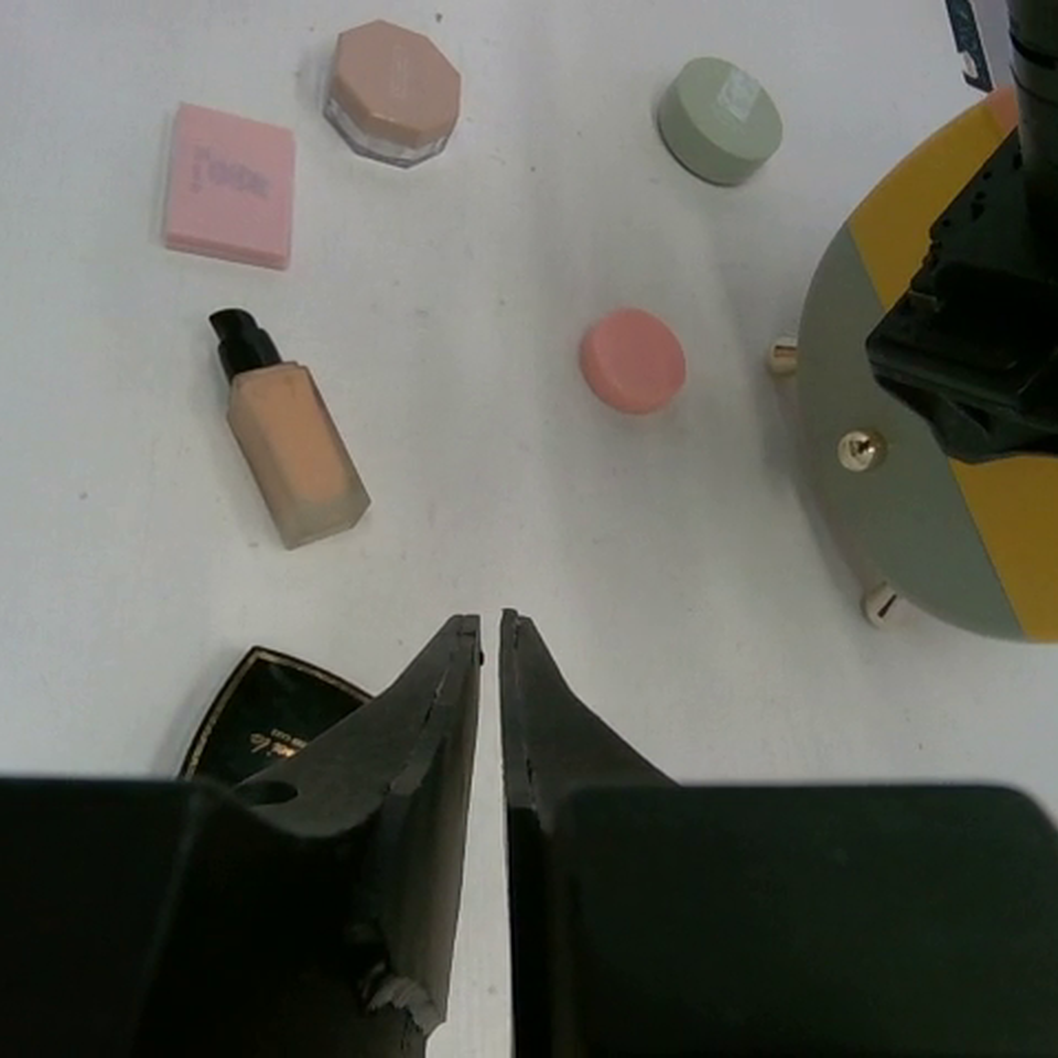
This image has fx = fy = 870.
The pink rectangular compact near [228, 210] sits 385 mm from the camera.
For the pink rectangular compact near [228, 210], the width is 52 mm.
